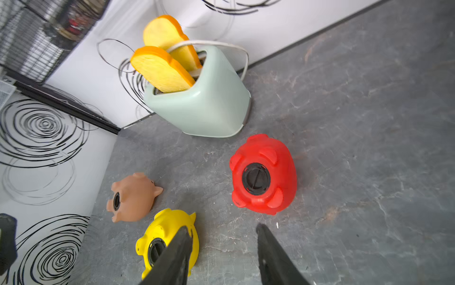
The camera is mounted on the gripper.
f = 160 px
Query: The red piggy bank @ x=283, y=158, left or right of the fingertips, and how much, in cm? Count right as positive.
Result: 8.7
Query: Measured only along the gripper's pointing direction, how far away from the fingertips is the red piggy bank @ x=283, y=158, in cm?
Result: 13.7
